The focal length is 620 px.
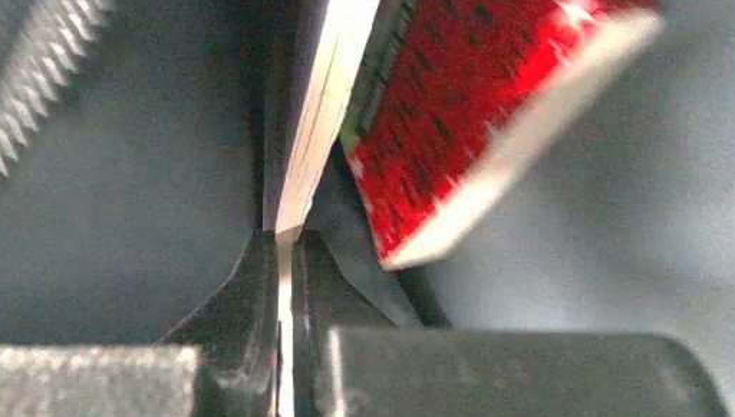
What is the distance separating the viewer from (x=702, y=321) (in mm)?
169

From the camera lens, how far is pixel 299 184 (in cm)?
12.9

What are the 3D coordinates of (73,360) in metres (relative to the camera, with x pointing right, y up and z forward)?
(-0.016, -0.008, 0.033)

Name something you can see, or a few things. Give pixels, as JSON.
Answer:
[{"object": "thin white-edged book", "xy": [338, 29]}]

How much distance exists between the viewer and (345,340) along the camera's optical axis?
1.45 inches

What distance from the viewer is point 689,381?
36 millimetres

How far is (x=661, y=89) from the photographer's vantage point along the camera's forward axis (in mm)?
163

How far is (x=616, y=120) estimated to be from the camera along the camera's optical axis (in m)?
0.177

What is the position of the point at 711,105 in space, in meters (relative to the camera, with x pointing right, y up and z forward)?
(0.080, 0.024, 0.153)

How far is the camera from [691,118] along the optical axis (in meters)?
0.158

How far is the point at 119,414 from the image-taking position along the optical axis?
0.031 metres
